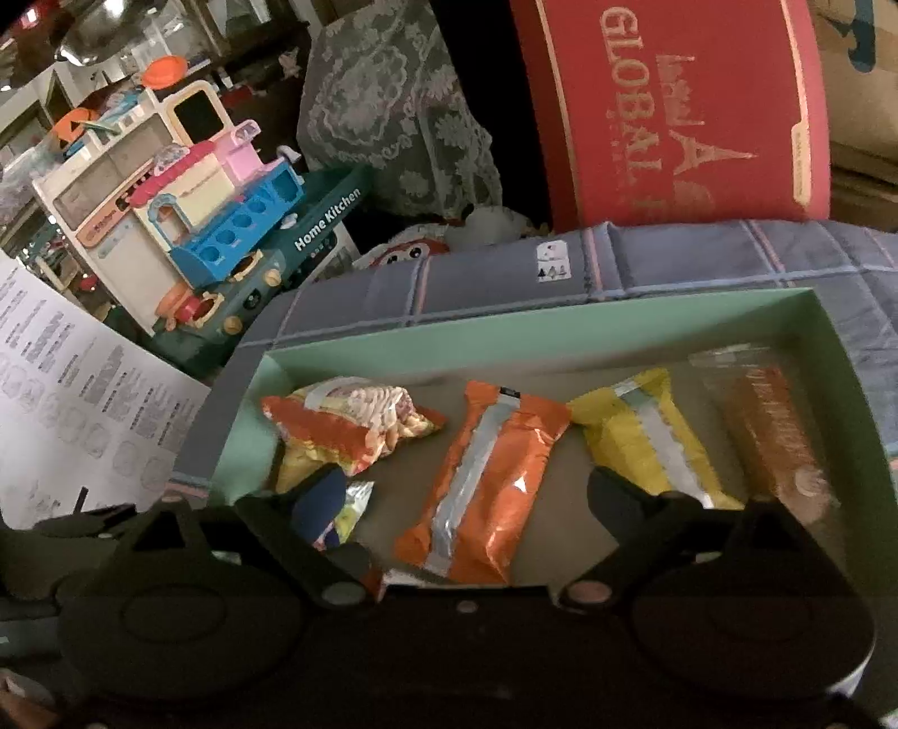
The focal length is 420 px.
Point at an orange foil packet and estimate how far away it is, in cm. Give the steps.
Pixel: (482, 476)
Opposite edges: (442, 468), (533, 504)
Size in the image = √((533 - 442)² + (504 - 468)²) = 98 px
Actual size ≈ 5.3 cm
Depth = focal length × actual size / size in the image = 420 × 5.3 / 98 = 22.7 cm
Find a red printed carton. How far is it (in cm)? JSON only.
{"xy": [673, 112], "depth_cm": 32.4}
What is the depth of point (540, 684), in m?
0.038
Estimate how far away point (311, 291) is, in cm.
43.7
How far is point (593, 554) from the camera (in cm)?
19.3
